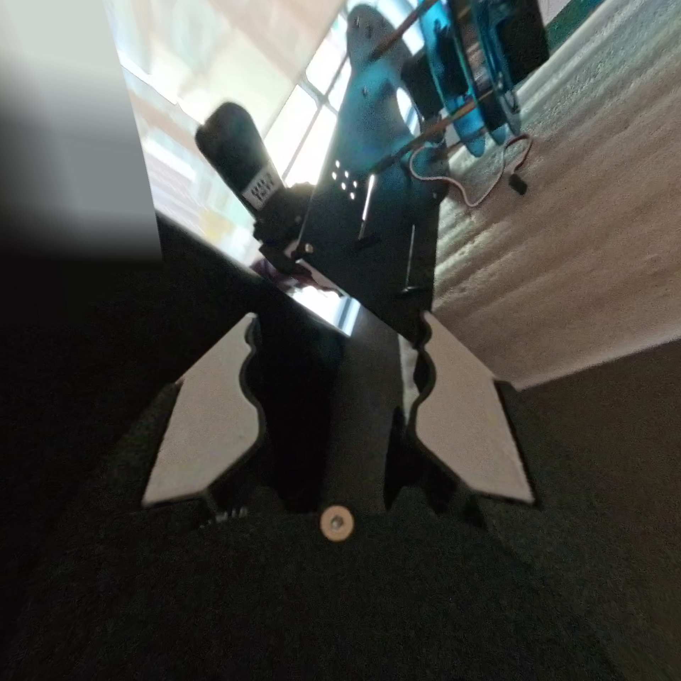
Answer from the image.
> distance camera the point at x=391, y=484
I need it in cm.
Approximately 19.2 centimetres
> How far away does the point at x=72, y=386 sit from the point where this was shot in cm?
Approximately 17.0 centimetres
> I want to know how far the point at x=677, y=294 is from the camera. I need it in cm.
Approximately 11.7 centimetres
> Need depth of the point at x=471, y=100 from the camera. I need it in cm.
Approximately 19.5 centimetres
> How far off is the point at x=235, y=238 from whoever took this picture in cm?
Approximately 213.2 centimetres
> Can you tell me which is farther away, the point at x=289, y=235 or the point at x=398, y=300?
The point at x=289, y=235
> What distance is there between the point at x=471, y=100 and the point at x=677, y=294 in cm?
Approximately 17.2 centimetres
